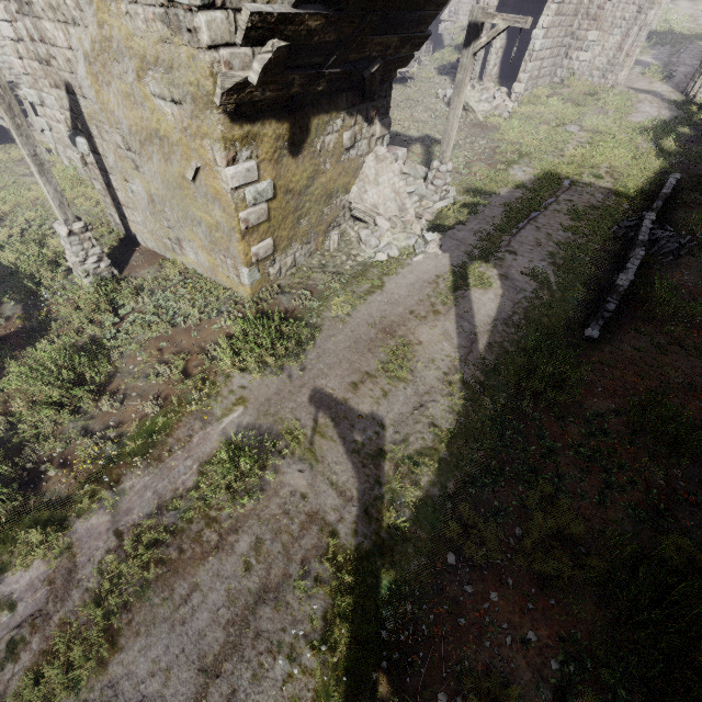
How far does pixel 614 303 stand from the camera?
7.82m

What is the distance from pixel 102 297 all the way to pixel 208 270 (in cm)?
289

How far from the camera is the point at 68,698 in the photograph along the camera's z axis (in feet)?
12.8

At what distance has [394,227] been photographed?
1021 cm

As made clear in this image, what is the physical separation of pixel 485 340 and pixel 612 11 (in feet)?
75.7

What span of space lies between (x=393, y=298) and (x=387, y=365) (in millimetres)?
2115

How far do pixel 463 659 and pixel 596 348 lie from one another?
6.53m

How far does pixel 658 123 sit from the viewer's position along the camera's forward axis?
14.7 metres

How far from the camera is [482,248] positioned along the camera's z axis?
10023 millimetres

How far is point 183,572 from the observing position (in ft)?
15.7

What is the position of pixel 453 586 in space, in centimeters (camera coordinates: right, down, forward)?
(142, 325, 485)

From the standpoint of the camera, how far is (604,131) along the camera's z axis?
51.2 feet

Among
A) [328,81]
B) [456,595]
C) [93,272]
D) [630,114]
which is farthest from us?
[630,114]

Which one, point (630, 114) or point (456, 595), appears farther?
point (630, 114)

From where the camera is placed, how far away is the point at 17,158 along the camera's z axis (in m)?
15.4

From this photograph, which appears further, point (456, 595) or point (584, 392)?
point (584, 392)

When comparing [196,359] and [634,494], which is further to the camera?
[196,359]

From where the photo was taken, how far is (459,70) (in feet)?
31.2

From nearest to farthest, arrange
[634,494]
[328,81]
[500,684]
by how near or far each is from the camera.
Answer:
[500,684] < [634,494] < [328,81]

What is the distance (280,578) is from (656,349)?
8790mm

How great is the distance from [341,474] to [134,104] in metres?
8.05

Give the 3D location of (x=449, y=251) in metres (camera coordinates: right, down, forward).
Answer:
(2.75, -2.78, 9.84)

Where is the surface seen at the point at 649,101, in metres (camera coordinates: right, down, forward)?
(15.43, -12.89, 18.12)
